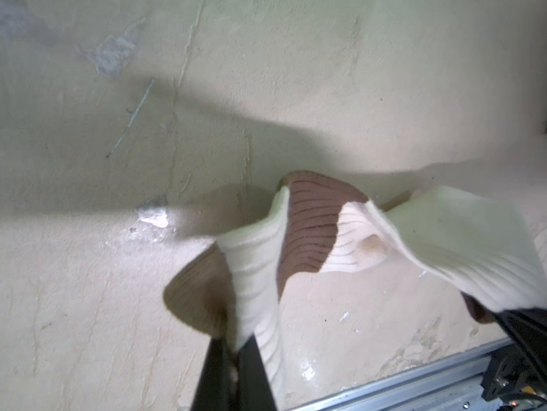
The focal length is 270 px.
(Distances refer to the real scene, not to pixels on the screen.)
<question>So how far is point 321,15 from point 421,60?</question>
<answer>About 7.2 cm.</answer>
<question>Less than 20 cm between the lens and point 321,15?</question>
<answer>Yes.</answer>
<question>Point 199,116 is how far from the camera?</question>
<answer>About 12.4 cm.</answer>
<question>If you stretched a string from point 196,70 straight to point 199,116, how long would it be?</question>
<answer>About 1.9 cm.</answer>
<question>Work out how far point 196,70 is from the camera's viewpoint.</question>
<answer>About 11.7 cm.</answer>
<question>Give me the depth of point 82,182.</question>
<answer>About 11.3 cm.</answer>
